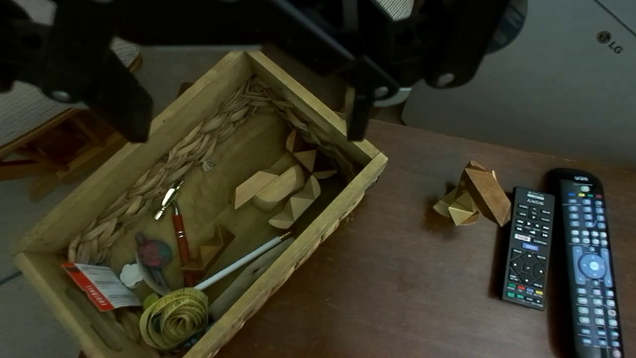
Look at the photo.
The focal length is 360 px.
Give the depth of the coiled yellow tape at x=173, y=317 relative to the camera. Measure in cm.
Relative to the camera, the coiled yellow tape at x=173, y=317 sits at a depth of 37 cm.
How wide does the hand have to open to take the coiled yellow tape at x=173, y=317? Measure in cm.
The coiled yellow tape at x=173, y=317 is approximately 5 cm in width.
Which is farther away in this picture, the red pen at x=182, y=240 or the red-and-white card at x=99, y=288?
Comparing the red pen at x=182, y=240 with the red-and-white card at x=99, y=288, the object at greater depth is the red pen.
